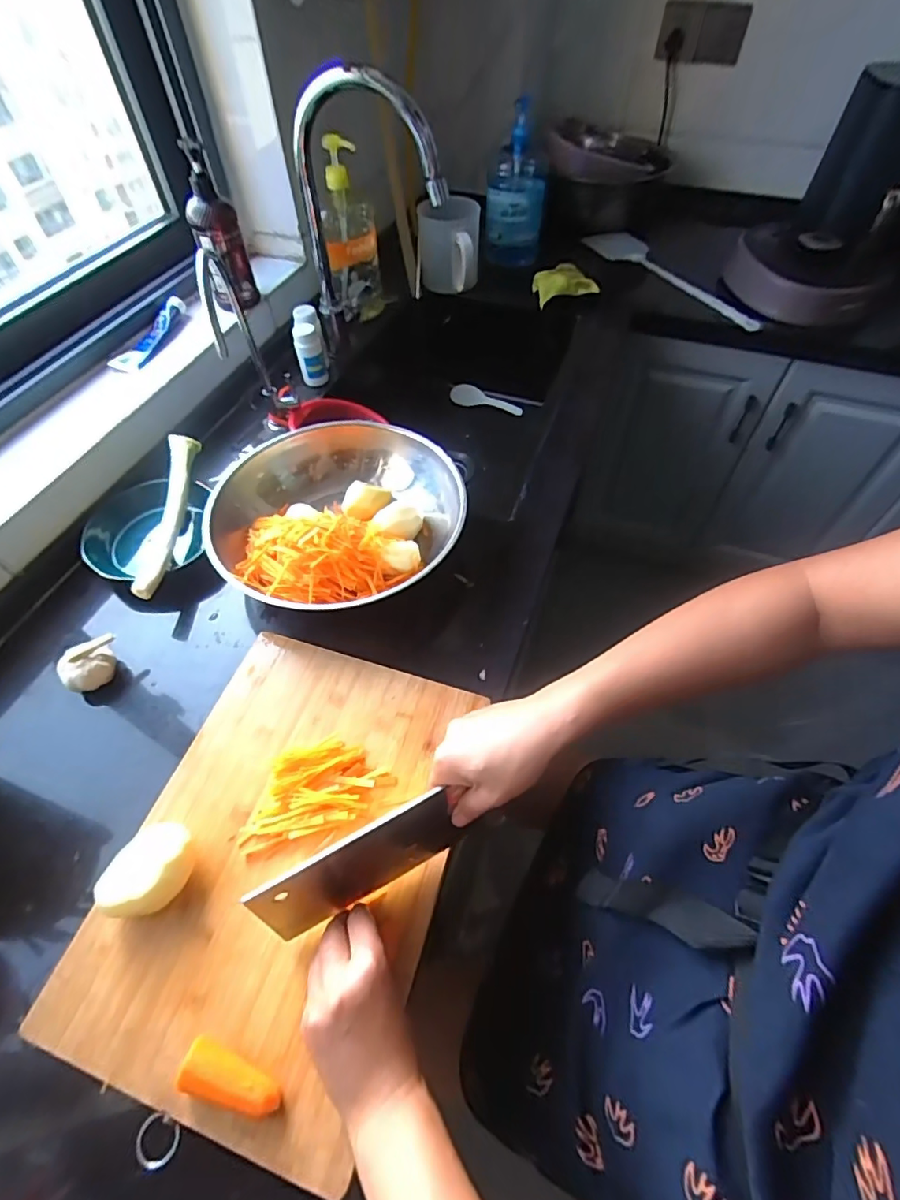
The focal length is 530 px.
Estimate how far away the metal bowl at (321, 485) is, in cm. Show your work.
Opposite edges: (203, 515), (466, 515)
True size across the line of sight ~ 33.5 cm
Size in pixels = 466 - 203 = 263 px
Depth = focal length * true size / size in pixels = 530 * 33.5 / 263 = 67.5 cm
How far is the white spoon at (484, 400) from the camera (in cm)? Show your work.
Opposite edges: (449, 395), (522, 408)
True size across the line of sight ~ 16.6 cm
Size in pixels = sqrt((522 - 449)**2 + (408 - 395)**2) = 74 px
Depth = focal length * true size / size in pixels = 530 * 16.6 / 74 = 118.9 cm
